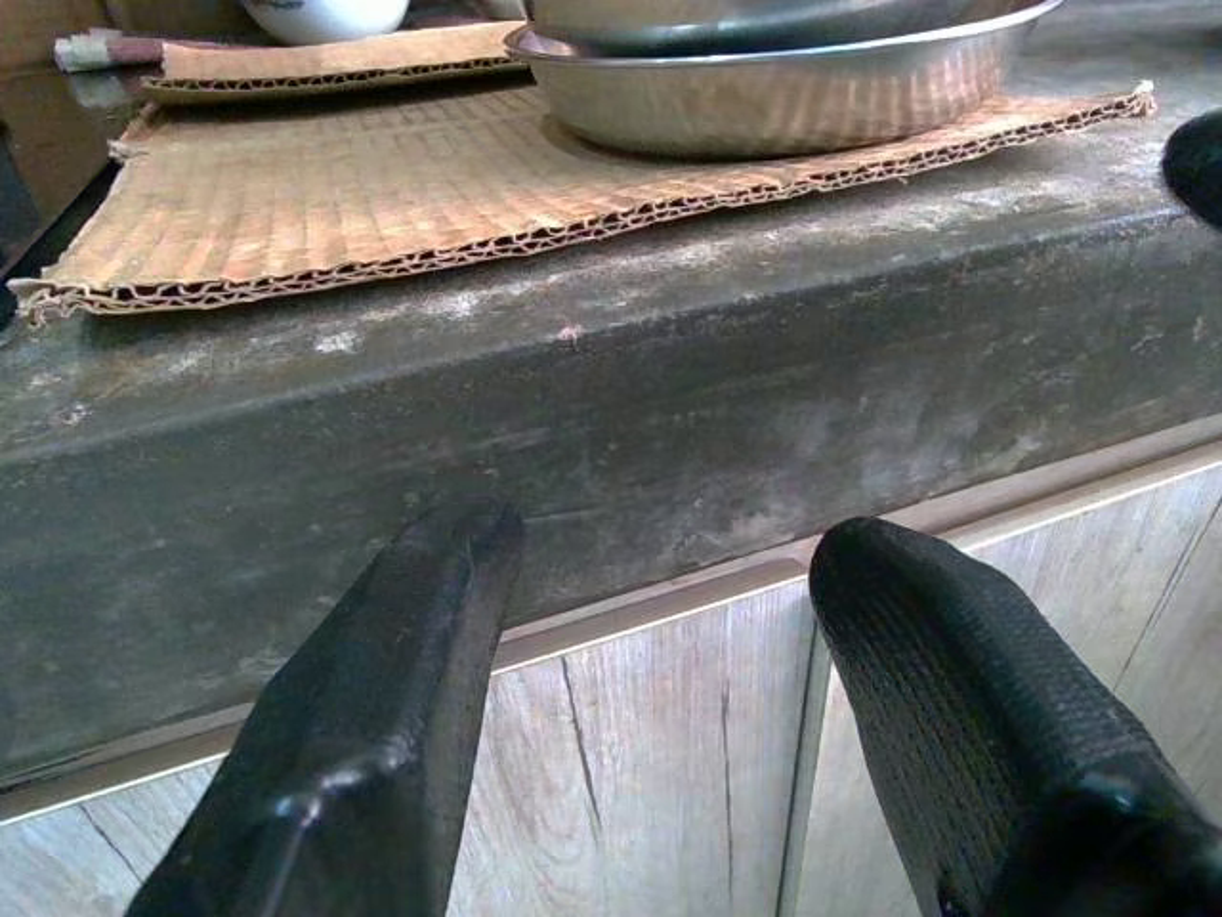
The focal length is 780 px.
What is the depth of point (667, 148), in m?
0.213
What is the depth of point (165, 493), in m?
0.145
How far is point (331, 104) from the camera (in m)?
0.328
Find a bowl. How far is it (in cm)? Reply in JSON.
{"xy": [808, 100], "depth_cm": 19.0}
